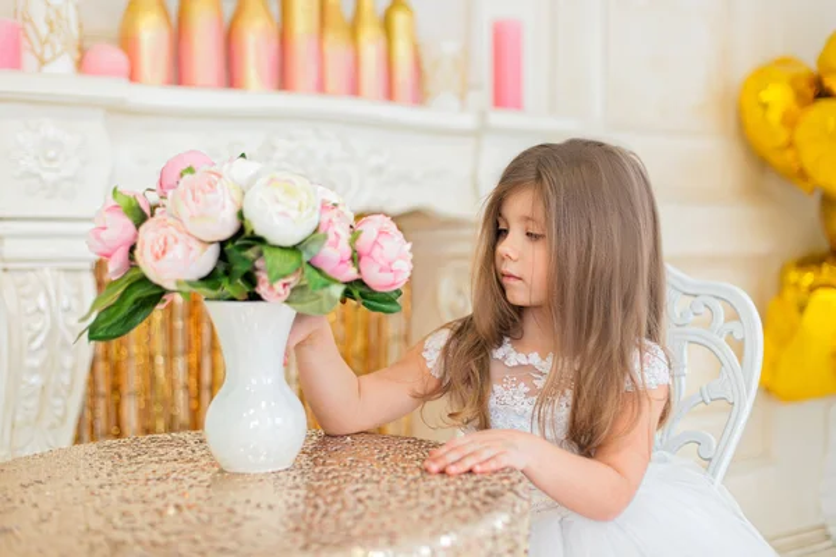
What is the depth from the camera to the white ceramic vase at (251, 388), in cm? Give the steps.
Opposite edges: (255, 301), (255, 473)
Actual span across the line of sight ≈ 20.8 cm
Span in pixels = 473 - 301 = 172 px
Focal length ≈ 970 px
Distance = focal length × actual span / span in pixels = 970 × 20.8 / 172 = 117.3 cm
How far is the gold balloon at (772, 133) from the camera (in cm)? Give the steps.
Opposite edges: (789, 56), (787, 179)
Actual span across the line of sight ≈ 35.0 cm
Span in pixels = √((789 - 787)² + (179 - 56)²) = 123 px
Distance = focal length × actual span / span in pixels = 970 × 35.0 / 123 = 276.0 cm
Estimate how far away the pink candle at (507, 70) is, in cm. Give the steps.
Opposite edges: (508, 18), (507, 108)
Actual span across the line of sight ≈ 22.7 cm
Span in pixels = √((508 - 507)² + (108 - 18)²) = 90 px
Distance = focal length × actual span / span in pixels = 970 × 22.7 / 90 = 244.7 cm
